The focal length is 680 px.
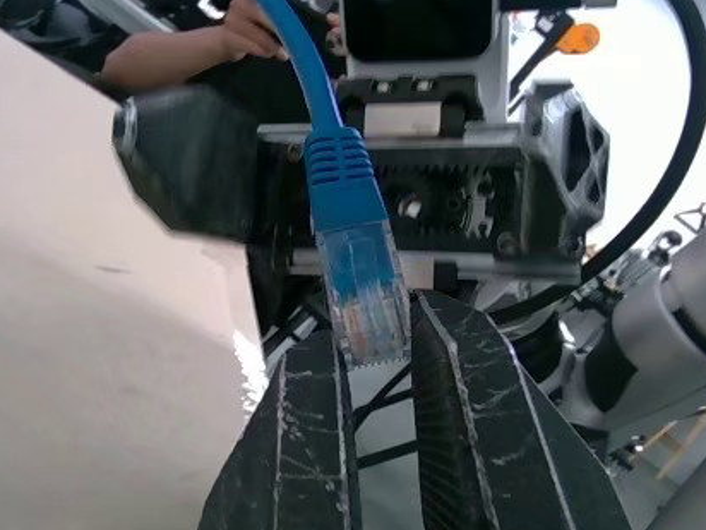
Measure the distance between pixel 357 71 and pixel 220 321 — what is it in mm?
260

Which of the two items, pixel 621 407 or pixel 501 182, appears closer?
pixel 501 182

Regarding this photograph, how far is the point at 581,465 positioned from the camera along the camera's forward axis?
65 millimetres

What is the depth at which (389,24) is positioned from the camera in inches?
6.95

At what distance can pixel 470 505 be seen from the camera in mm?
61

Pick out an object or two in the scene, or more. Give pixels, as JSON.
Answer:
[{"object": "clear plug", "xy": [364, 290]}]

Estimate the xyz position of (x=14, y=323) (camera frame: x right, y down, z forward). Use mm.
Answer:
(-149, 25, 287)

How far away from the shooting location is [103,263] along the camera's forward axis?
1.247 ft

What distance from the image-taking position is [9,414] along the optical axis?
0.800 ft

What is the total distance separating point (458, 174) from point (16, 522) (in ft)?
0.576

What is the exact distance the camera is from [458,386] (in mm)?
73

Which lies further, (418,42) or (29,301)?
(29,301)

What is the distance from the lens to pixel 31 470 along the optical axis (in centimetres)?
23.0

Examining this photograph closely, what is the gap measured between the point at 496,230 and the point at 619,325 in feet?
0.711

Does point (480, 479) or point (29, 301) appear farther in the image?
point (29, 301)

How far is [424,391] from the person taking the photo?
3.23 inches

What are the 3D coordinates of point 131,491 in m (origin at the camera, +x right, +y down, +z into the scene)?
(-0.086, 0.088, 0.253)

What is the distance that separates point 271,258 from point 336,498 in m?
0.120
